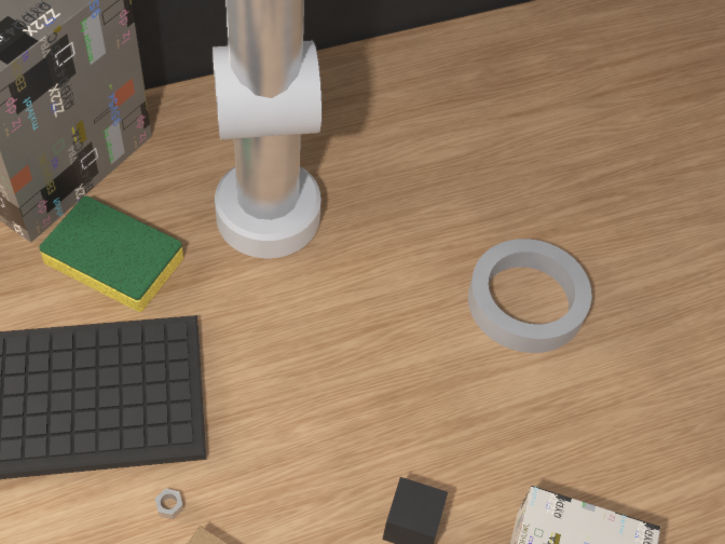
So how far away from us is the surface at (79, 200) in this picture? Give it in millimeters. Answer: 959 mm
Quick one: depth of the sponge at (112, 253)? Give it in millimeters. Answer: 898 mm
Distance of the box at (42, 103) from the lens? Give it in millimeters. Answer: 839 mm
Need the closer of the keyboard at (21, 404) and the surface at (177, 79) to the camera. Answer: the keyboard at (21, 404)
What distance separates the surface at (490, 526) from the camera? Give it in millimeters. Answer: 808 mm
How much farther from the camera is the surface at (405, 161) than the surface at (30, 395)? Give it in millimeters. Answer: 184 mm
